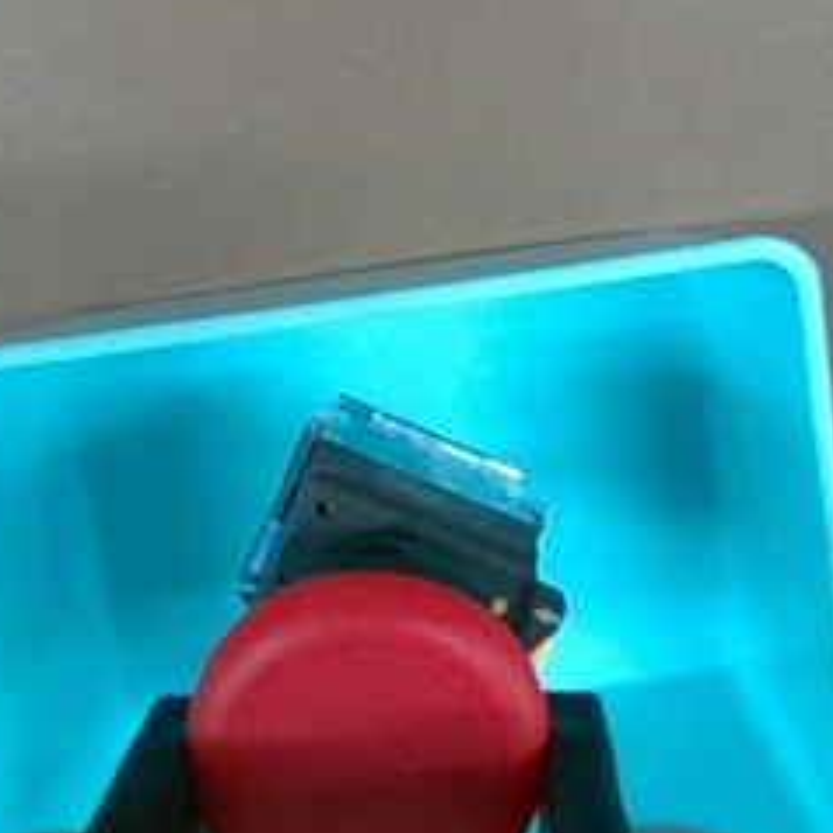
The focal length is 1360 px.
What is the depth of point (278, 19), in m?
0.259
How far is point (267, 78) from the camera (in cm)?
26.1
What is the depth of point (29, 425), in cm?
25.6
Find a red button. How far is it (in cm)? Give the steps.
Pixel: (369, 736)
Opposite edges: (190, 747), (544, 747)
Span in the image = 544 - 190 = 354 px
Real span ≈ 3.8 cm
Depth = focal length · real span / span in the image = 1360 · 3.8 / 354 = 14.6 cm
